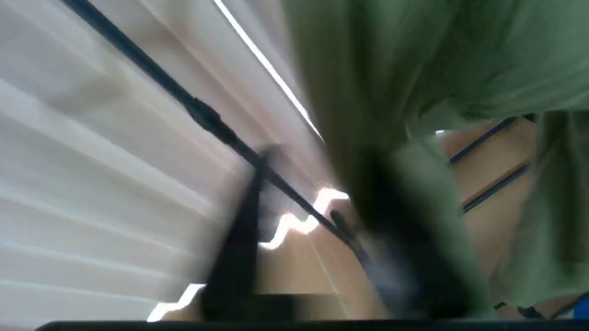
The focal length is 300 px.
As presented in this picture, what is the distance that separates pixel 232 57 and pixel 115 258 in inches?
31.12

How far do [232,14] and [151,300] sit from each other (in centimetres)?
118.8

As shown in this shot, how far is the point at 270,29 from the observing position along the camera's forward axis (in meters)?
0.643

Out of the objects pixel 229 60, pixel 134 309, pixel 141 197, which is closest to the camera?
pixel 229 60

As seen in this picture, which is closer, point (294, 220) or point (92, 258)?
point (92, 258)

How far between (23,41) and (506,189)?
1.294 meters

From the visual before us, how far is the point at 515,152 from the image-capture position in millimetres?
1001

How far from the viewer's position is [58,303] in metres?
1.018

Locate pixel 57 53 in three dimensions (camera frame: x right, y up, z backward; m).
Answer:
(-0.432, 0.211, -0.564)

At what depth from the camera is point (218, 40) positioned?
63.8 cm

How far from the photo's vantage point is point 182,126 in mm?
776

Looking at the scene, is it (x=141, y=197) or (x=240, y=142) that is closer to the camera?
(x=240, y=142)

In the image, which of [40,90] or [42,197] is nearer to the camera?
[40,90]

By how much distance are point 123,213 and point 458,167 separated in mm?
1127

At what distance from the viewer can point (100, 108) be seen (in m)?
0.647

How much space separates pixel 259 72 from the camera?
2.340ft

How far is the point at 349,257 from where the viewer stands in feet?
3.656

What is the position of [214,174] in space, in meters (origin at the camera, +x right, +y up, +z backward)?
(-0.226, -0.026, -0.932)

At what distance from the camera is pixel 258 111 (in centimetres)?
83.6

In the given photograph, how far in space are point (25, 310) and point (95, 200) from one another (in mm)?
512

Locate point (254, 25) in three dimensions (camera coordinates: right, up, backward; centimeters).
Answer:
(-6.9, 29.4, -62.5)

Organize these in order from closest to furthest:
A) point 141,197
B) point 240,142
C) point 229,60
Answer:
point 240,142
point 229,60
point 141,197

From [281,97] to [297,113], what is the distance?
3.14 inches
